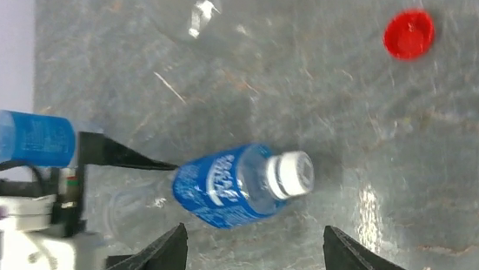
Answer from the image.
Prompt: After rotating the image a quarter turn to the left, would the small red plastic cap near (x=409, y=33) sit below or above the white cap near (x=291, y=168)?
Response: above

Prompt: If the white cap near (x=291, y=168) slid into the small red plastic cap near (x=409, y=33), which way would the small red plastic cap near (x=409, y=33) get knocked from the camera's view, left or right?
Response: right

Prompt: Which of the bottle near (x=239, y=185) or the small red plastic cap near (x=409, y=33) leaves more empty space between itself and the top of the image?
Response: the bottle

Prompt: In top-left-origin pixel coordinates, would checking whether the y of the small red plastic cap near (x=409, y=33) exceeds the y of the bottle near (x=239, y=185) return true?
Response: no

